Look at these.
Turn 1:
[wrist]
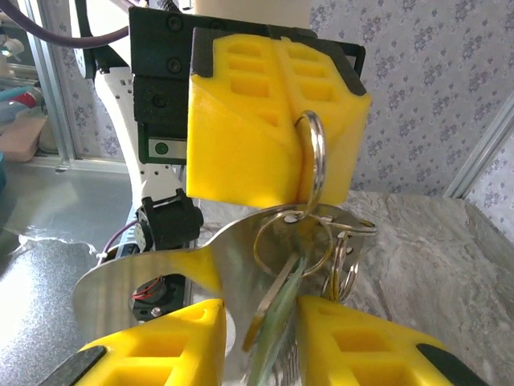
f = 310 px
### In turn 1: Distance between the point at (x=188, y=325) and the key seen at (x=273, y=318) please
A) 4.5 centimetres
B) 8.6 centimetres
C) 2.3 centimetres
C) 2.3 centimetres

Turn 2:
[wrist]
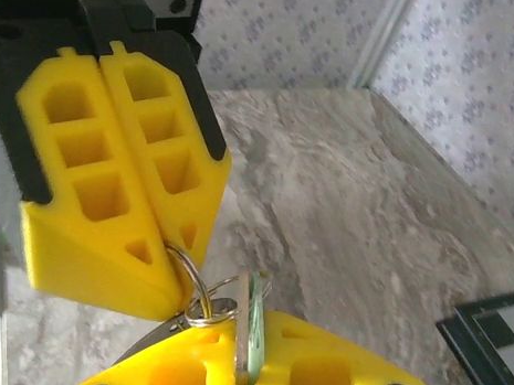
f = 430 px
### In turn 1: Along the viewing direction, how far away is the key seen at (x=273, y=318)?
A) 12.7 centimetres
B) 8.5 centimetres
B) 8.5 centimetres

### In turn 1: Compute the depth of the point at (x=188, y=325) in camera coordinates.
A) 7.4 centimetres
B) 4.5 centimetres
A) 7.4 centimetres

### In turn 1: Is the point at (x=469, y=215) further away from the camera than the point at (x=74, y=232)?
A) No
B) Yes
B) Yes

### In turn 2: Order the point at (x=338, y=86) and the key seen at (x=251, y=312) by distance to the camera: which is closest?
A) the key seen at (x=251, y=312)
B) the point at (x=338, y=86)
A) the key seen at (x=251, y=312)

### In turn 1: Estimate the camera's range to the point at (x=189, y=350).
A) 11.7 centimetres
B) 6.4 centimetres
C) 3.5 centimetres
B) 6.4 centimetres

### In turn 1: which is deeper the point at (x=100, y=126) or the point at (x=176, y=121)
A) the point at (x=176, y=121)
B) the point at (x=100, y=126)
B) the point at (x=100, y=126)

